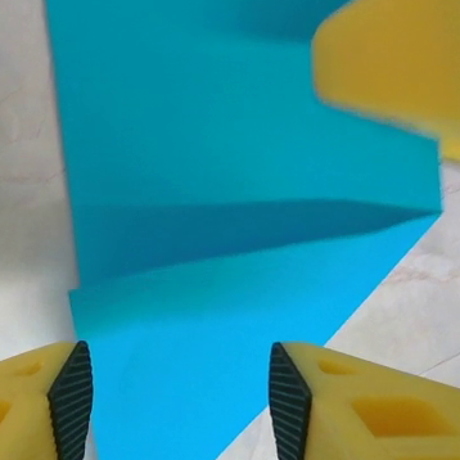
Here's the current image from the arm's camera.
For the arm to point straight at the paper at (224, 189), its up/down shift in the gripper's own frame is 0.1 centimetres up.
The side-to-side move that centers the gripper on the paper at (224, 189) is 1.4 centimetres right.
